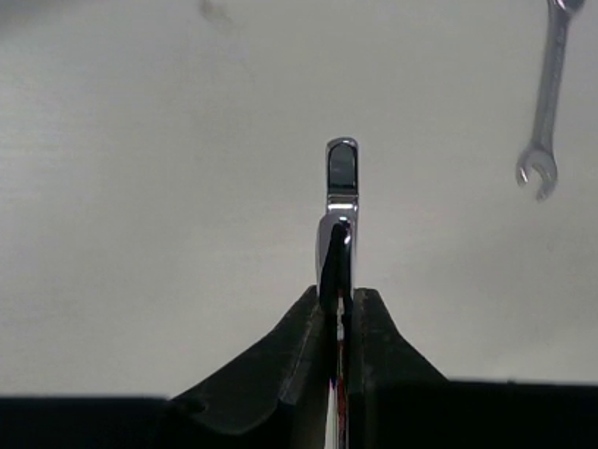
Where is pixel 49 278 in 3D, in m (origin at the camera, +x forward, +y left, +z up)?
(0.274, 0.114, -0.025)

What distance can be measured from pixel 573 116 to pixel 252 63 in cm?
25.1

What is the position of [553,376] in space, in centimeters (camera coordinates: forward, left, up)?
(38.3, -17.9, -10.7)

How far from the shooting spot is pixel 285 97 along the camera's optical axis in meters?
0.328

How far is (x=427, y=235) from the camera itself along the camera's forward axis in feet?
1.164

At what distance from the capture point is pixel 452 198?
36.5cm

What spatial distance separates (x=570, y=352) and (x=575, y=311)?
0.030 meters

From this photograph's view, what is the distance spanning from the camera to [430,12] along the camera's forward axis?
1.224 ft

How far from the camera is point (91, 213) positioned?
28.4 cm

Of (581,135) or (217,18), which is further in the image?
(581,135)

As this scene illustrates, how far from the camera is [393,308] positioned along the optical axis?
34.1 centimetres

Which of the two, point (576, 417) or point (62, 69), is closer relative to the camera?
point (576, 417)

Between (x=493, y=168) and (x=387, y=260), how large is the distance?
4.20 inches

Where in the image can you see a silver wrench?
(340, 182)

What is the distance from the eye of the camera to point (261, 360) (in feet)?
0.311

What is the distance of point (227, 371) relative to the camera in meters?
0.091

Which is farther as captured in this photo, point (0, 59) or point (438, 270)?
point (438, 270)

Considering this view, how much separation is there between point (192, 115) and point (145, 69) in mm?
31
